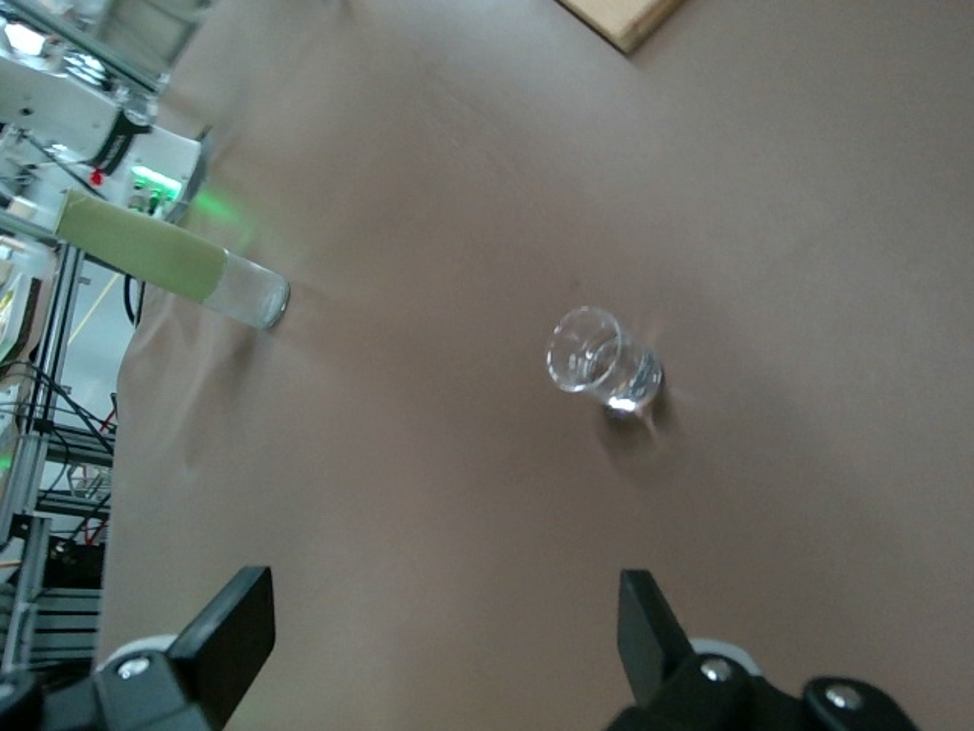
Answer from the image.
The left/right gap between the gripper fingers and the cup located at (x=614, y=379) measures 87 millimeters to the right.
The camera sees the cup located at (x=614, y=379) at a depth of 355 millimeters.
